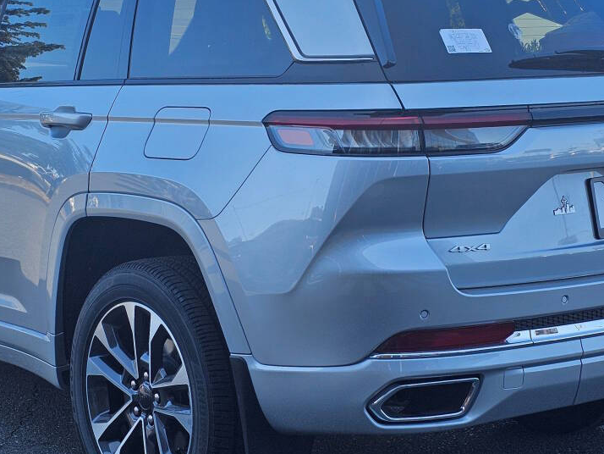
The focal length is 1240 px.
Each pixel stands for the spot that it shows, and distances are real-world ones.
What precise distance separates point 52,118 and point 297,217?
3.90ft

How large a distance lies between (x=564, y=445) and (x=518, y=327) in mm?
1490

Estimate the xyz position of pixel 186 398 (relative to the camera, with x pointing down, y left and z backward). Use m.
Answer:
(0.52, 0.35, -3.77)

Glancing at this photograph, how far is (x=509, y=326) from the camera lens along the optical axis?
3378 millimetres

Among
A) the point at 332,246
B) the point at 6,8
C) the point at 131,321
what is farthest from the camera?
the point at 6,8

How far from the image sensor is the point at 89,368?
4.07 meters

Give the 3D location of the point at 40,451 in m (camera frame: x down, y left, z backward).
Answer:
(0.85, 1.00, -4.69)

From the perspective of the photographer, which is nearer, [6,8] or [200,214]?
[200,214]

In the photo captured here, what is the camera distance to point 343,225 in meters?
3.25

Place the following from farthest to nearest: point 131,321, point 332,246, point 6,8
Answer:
point 6,8 > point 131,321 > point 332,246

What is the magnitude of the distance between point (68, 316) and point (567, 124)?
185cm

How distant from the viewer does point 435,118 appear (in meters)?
3.26

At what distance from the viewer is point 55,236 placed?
4.11m

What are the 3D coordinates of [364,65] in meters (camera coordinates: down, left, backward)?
(-0.43, -0.17, -3.33)

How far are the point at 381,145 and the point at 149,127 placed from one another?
2.87 ft

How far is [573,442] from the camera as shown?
4.75m

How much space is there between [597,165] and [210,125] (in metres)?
1.10

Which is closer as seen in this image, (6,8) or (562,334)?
(562,334)

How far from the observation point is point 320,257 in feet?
10.8

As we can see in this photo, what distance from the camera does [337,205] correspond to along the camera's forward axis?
323cm

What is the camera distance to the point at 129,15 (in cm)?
410

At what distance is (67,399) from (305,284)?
7.62 ft

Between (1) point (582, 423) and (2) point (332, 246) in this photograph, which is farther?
(1) point (582, 423)
